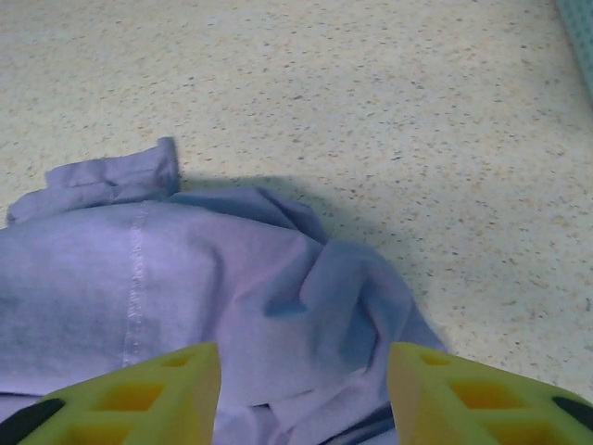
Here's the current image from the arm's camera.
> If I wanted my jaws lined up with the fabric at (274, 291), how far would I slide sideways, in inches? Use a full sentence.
Relative to the jaws, the side-to-side position of the fabric at (274, 291) is 0.5 in to the left.
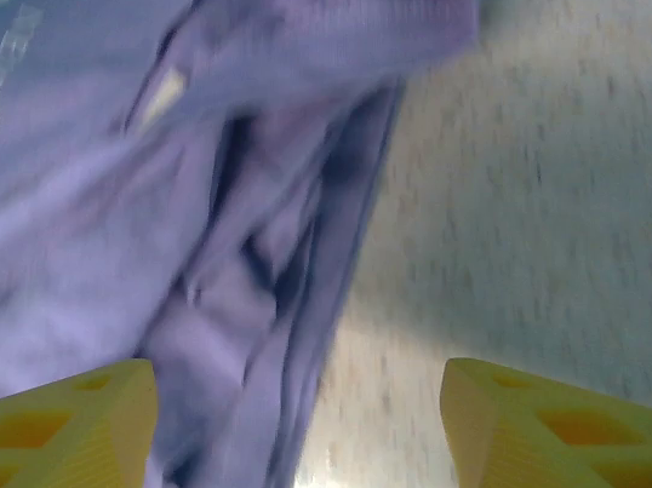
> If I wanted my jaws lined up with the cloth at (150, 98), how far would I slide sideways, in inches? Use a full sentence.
Relative to the jaws, the side-to-side position of the cloth at (150, 98) is 1.7 in to the left.
